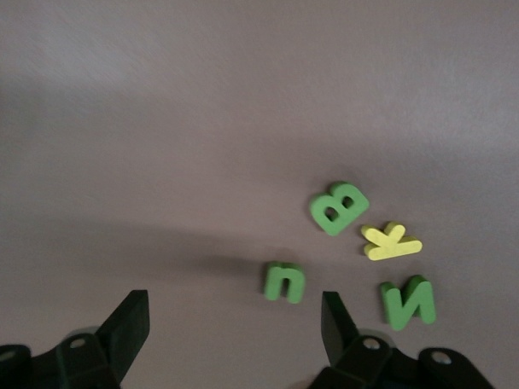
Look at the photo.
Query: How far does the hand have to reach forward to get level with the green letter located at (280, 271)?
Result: 0.042 m.
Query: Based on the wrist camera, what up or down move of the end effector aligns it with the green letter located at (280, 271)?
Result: 0.007 m up.
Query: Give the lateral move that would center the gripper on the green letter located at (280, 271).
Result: 0.026 m to the right.
